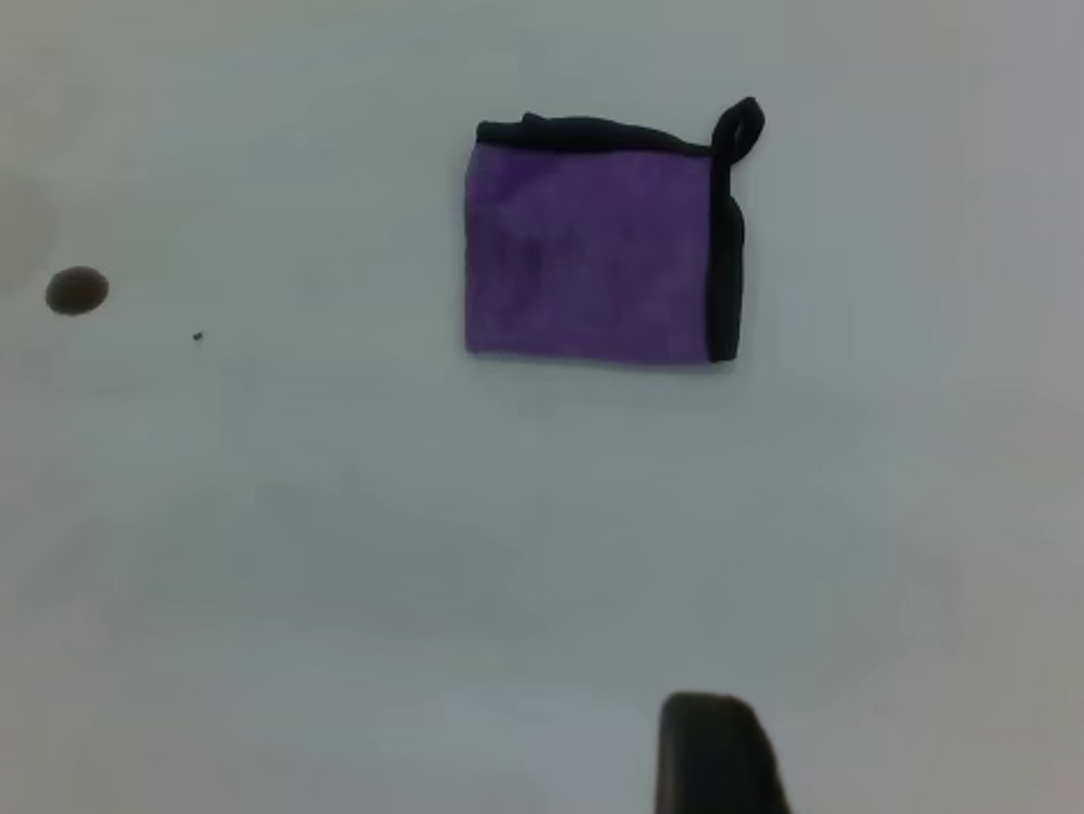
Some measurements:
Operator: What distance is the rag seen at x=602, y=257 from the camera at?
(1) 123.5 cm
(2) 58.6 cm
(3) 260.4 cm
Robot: (2)
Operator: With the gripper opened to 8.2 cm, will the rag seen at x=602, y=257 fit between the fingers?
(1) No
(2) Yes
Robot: (1)
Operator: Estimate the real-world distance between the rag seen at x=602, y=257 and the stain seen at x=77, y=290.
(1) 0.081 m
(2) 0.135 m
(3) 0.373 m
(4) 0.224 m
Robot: (4)
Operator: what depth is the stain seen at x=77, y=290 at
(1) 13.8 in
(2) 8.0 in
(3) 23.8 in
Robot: (3)
